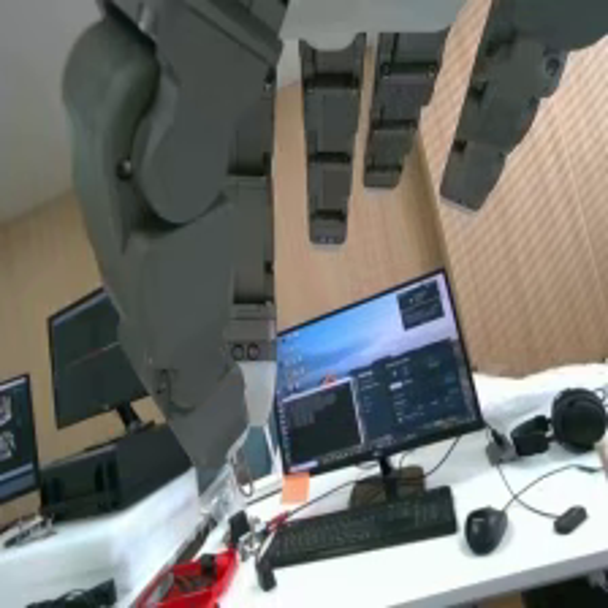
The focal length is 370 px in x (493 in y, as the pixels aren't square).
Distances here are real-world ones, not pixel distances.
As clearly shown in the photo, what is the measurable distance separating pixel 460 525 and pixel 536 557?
0.521ft

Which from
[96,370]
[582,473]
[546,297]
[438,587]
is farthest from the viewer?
[546,297]

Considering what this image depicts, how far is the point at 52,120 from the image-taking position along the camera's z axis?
2598mm

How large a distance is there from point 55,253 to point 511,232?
3.48 meters

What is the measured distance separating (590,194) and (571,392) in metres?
1.91

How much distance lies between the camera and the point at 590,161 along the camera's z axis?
89.59 inches

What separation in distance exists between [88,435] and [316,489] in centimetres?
254.4

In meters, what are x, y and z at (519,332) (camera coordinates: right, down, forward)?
(1.314, 0.140, 2.291)

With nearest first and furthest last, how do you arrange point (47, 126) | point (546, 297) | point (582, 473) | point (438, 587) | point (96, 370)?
point (438, 587) → point (582, 473) → point (96, 370) → point (546, 297) → point (47, 126)

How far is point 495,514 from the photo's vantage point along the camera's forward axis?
669 mm

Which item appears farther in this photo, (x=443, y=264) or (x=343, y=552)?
(x=443, y=264)

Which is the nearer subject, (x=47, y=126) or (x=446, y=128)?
(x=446, y=128)

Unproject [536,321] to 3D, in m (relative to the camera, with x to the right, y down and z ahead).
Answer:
(1.410, 0.089, 2.281)

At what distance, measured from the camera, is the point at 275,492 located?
1256 mm

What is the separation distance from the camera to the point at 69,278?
3.08m

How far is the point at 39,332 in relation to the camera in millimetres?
3100

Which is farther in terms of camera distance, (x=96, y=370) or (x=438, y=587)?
(x=96, y=370)

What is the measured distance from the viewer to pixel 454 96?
2.33m

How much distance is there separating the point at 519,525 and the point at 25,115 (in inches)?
127.88

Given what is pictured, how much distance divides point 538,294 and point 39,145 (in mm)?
3547

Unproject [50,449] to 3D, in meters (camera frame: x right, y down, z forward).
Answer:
(-2.093, 0.898, 2.993)

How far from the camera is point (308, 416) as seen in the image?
103.6cm

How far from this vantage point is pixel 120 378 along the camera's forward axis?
1210 millimetres
